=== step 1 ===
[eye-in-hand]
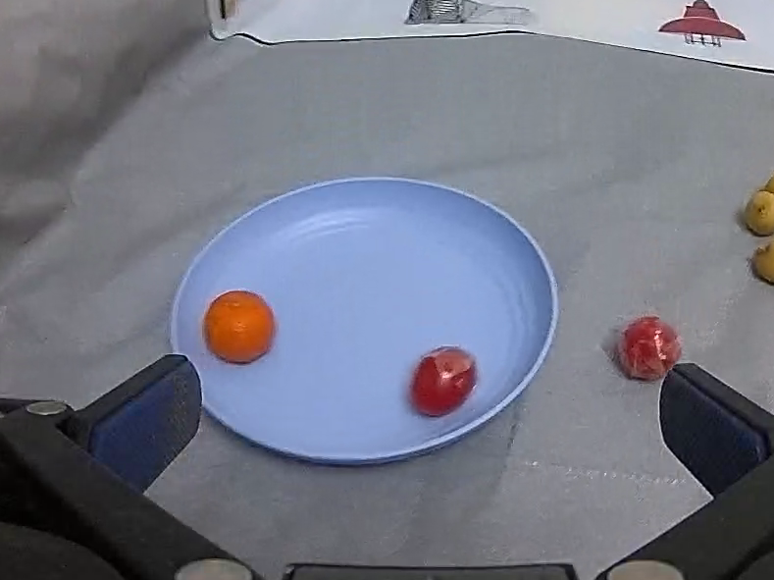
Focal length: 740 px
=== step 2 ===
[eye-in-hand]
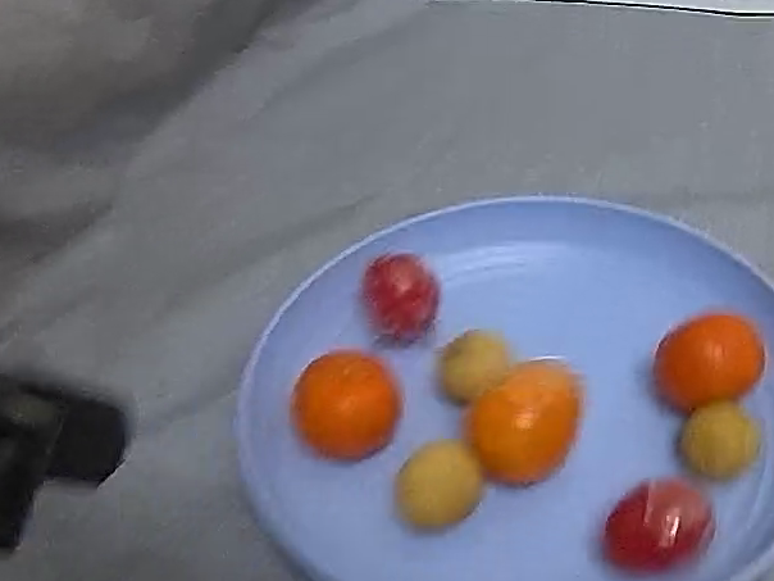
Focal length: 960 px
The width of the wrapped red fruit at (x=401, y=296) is 1.1 inches.
